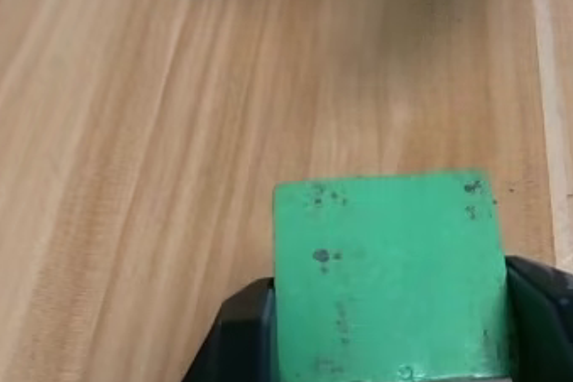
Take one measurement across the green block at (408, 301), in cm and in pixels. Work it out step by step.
Actual size ~ 3.8 cm
Opposite edges: (277, 310), (507, 296)
Size in the image = sqrt((507 - 277)**2 + (310 - 296)**2) = 230 px
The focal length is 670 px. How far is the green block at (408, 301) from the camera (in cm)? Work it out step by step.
Depth = focal length * actual size / size in the image = 670 * 3.8 / 230 = 11.1 cm
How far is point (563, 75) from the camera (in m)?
0.24
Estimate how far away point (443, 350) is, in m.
0.11
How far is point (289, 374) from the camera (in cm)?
10.6
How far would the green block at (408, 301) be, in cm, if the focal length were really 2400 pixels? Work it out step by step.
Depth = focal length * actual size / size in the image = 2400 * 3.8 / 230 = 39.7 cm
